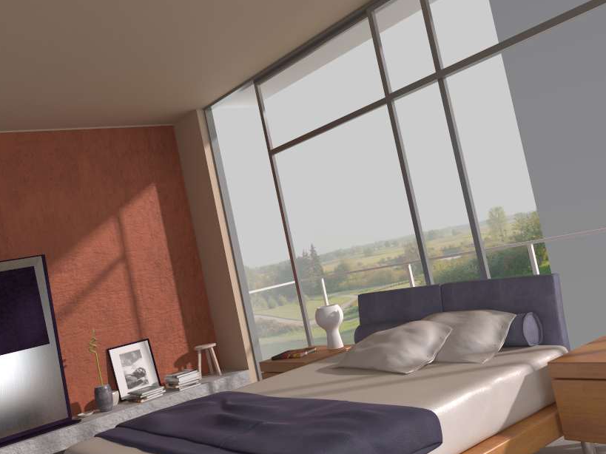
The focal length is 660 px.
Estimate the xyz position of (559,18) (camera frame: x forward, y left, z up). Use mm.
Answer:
(3913, -1534, 1244)

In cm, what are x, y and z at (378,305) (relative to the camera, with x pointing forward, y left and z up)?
(485, -56, -58)

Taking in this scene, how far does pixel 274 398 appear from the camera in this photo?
3644 mm

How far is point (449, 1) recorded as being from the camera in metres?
24.2

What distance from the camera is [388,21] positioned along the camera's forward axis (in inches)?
222

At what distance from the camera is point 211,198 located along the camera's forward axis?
7.17 metres

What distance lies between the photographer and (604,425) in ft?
10.0

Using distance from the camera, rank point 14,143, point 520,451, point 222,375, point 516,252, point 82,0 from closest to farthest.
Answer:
point 520,451 < point 82,0 < point 14,143 < point 222,375 < point 516,252

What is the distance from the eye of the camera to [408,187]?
5.03 metres

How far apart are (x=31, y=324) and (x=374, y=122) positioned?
63.8 ft

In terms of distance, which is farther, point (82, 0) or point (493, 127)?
point (493, 127)

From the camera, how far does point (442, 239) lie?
23.8m

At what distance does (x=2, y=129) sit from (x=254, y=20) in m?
3.01

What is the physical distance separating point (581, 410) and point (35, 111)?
5.19 m

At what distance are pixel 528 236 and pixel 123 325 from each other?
1960 centimetres

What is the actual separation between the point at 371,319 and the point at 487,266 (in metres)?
0.93

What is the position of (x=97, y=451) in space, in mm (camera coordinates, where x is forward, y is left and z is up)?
(3353, 1049, -1145)

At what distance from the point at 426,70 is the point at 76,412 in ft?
66.8

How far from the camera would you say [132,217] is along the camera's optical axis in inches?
281

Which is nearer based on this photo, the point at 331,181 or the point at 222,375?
the point at 222,375

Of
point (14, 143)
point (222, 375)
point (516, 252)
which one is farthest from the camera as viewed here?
point (516, 252)

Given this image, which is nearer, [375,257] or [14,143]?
[14,143]

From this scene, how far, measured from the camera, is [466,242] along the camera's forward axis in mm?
23782
